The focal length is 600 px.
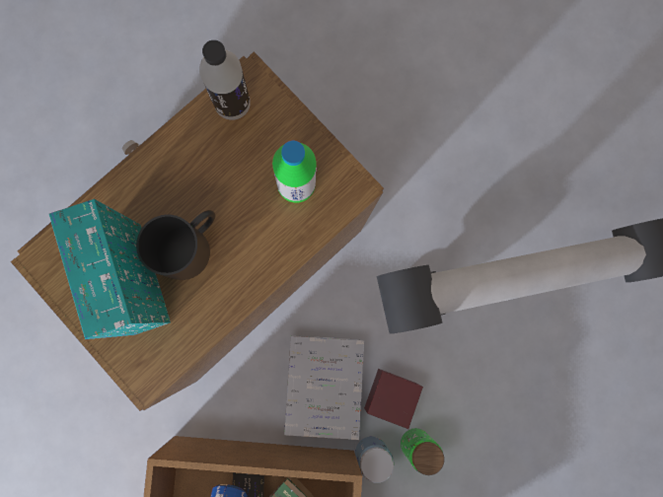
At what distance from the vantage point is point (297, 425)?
50.10 inches

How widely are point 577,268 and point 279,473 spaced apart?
0.637 m

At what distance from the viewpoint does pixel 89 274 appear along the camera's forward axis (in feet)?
2.371

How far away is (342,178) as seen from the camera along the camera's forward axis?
0.957m

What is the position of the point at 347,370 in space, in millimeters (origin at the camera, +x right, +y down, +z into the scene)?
(35, 263, 1290)

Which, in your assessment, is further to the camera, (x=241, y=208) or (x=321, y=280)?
(x=321, y=280)

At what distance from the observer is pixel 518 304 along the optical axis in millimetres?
1380

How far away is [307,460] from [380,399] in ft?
0.644

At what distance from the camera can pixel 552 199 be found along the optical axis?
4.631 feet

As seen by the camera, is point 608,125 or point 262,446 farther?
point 608,125

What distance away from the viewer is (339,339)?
129.7 cm

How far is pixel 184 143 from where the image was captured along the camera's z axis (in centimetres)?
95.5

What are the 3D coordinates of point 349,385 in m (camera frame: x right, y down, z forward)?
(0.039, 0.294, 1.286)

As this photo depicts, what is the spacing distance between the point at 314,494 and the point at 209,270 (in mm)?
650

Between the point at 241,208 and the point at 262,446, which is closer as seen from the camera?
the point at 241,208

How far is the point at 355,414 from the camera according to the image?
127.9 cm

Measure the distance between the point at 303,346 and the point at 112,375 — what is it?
1.550 ft
